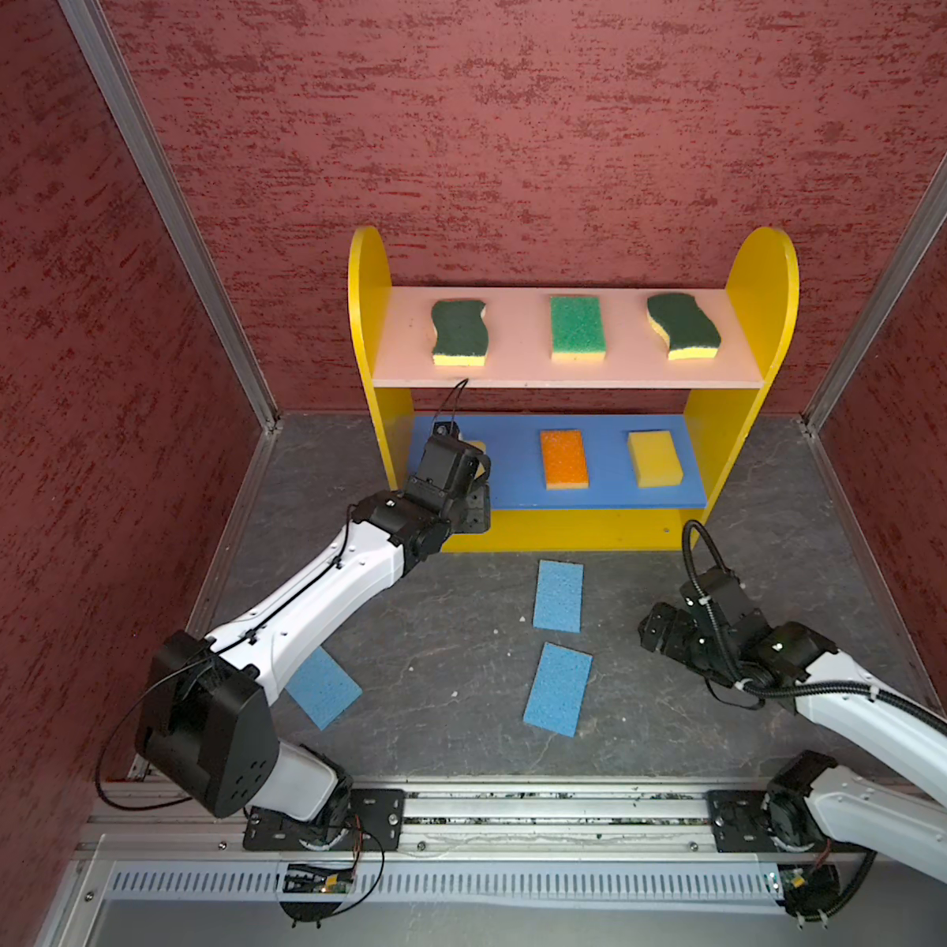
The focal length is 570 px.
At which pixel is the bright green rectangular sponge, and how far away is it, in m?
(578, 335), 0.732 m
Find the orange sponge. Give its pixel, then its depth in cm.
(564, 454), 95.9 cm
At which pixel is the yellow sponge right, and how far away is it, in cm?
(657, 462), 94.1 cm
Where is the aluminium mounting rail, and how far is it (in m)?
(118, 821), 0.778 m
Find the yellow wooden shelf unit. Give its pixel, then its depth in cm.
(368, 264), 65.2 cm
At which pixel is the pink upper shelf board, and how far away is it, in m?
(518, 321), 0.777 m
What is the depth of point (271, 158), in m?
0.857
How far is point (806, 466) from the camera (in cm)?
115.9
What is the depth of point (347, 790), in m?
0.684
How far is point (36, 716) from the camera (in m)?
0.679
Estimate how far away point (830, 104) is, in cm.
79.8
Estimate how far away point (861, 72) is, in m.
0.765
